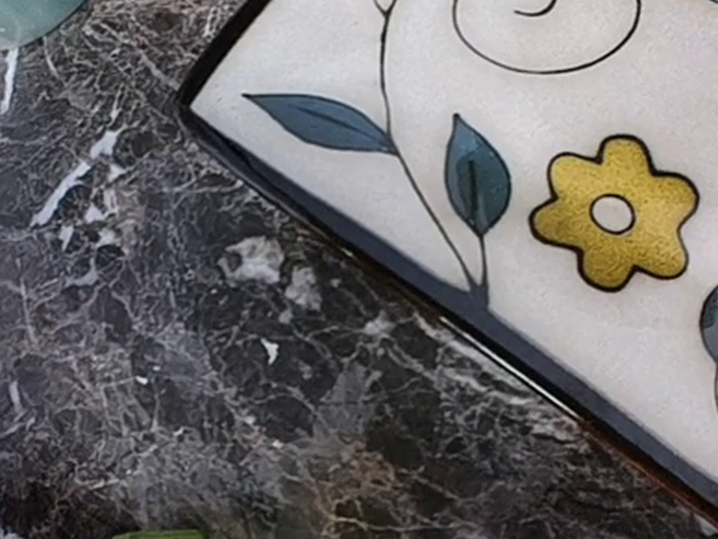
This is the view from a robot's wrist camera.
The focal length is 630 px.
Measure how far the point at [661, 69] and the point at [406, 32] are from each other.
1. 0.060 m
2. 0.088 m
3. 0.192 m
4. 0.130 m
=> 1. 0.060 m
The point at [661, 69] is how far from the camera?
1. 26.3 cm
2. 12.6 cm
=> 2. 12.6 cm
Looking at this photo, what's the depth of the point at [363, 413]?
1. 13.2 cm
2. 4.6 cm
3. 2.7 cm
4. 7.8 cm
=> 1. 13.2 cm
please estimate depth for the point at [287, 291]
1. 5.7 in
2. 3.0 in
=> 1. 5.7 in
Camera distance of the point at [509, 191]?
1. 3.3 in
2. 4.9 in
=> 2. 4.9 in
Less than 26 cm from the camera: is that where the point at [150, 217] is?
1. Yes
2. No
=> 1. Yes
